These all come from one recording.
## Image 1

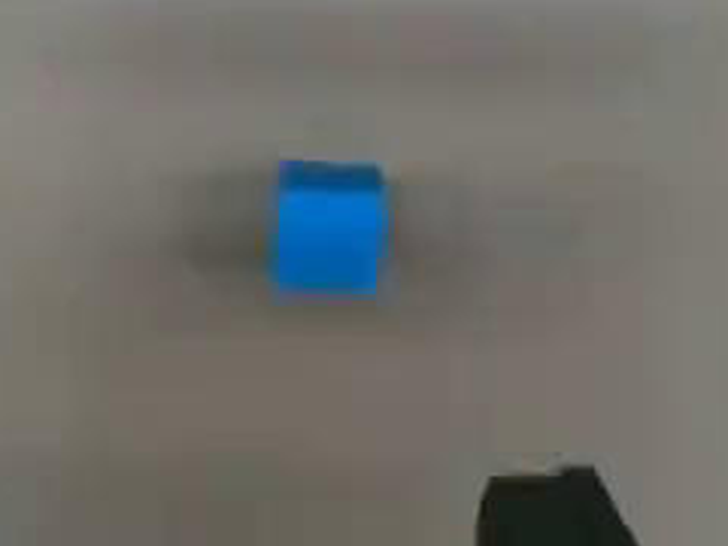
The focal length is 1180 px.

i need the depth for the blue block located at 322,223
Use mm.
Approximately 387 mm
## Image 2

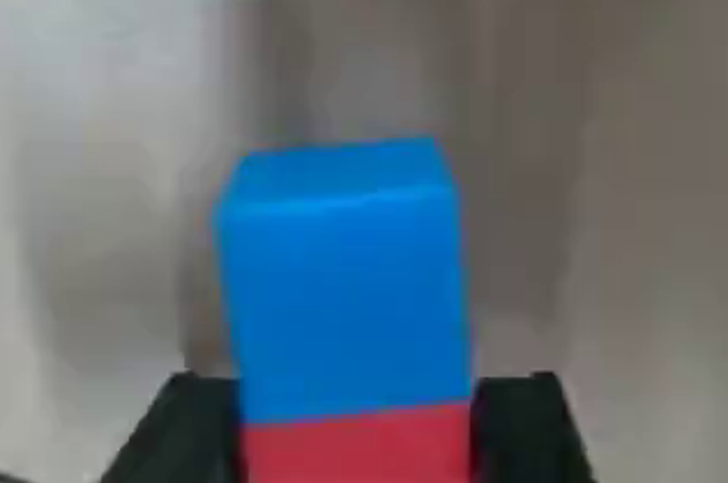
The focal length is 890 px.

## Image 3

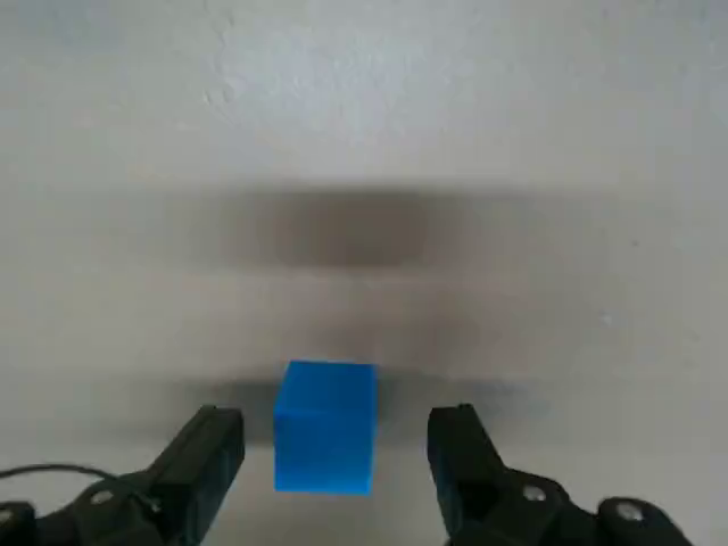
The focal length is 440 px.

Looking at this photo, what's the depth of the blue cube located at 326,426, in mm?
Approximately 144 mm
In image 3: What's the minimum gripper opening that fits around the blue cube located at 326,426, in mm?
Approximately 33 mm
